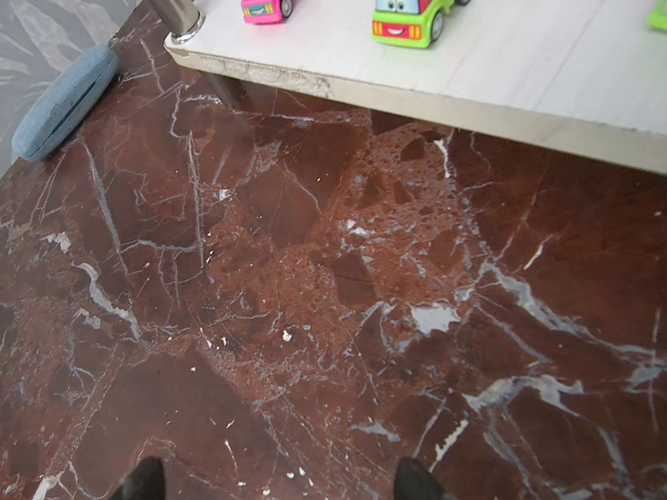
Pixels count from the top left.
Question: How far is the spot at pixel [429, 458] from me, looking through this camera?
Answer: 16.9 centimetres

Question: How far is the spot at pixel [133, 222] from me, looking through this camera?
Answer: 30.4 centimetres

Question: How far is the spot at pixel [512, 217] from me, looking through this camera?
Answer: 20.5 centimetres

Question: How far is the spot at pixel [431, 55] from me, looking through this camera?
Answer: 17.9 centimetres

Question: How far is the spot at pixel [262, 107] from me, looking through this camera?
Answer: 31.1 centimetres

Question: How far is the spot at pixel [173, 119] from me, looking through this camera?
Answer: 35.1 centimetres

Question: Measure the spot at pixel [133, 222] to the spot at pixel [431, 55], straight line.
Answer: 25.6 centimetres

